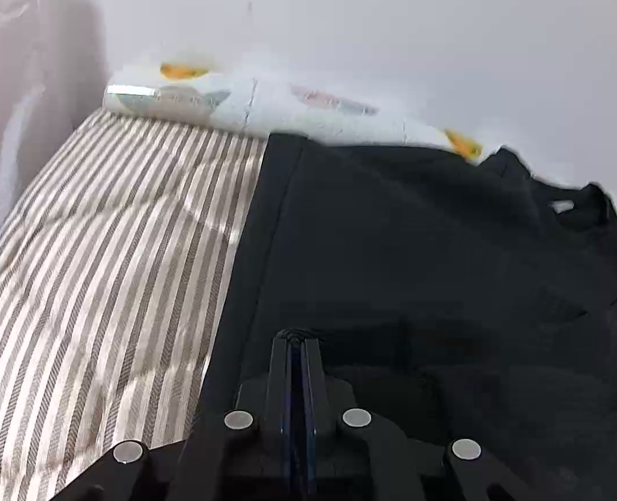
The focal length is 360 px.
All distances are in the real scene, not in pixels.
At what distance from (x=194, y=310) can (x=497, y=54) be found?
0.994ft

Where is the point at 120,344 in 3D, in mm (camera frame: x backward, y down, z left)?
(-127, 39, 77)

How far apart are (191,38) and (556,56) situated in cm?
32.2

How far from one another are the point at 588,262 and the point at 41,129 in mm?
484

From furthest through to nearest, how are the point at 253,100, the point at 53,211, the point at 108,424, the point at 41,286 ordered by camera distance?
1. the point at 253,100
2. the point at 53,211
3. the point at 41,286
4. the point at 108,424

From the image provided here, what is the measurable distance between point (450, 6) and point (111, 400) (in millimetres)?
330

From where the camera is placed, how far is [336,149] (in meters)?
0.20

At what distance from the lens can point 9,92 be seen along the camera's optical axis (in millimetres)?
171

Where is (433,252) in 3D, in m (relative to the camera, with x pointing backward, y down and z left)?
(-0.180, 0.001, -0.066)

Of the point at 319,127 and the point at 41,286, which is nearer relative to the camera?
the point at 41,286

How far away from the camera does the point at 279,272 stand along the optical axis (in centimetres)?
15.1

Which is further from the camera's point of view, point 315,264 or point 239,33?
point 239,33

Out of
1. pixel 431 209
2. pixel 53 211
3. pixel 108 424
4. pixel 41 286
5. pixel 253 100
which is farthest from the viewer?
pixel 253 100

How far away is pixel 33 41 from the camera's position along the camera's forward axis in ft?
0.55

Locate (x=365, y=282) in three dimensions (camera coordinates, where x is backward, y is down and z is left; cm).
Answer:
(-15.7, 1.4, -2.5)

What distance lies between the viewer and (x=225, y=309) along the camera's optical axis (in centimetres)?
14.2

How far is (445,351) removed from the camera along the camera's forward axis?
0.483 ft

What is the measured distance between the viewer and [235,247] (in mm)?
180

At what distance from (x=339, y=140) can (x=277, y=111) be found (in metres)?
0.05

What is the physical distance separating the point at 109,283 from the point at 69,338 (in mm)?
33

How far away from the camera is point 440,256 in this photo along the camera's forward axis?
18.1 centimetres

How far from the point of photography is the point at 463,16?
8.64 inches

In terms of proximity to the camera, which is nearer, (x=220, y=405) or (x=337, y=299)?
(x=220, y=405)
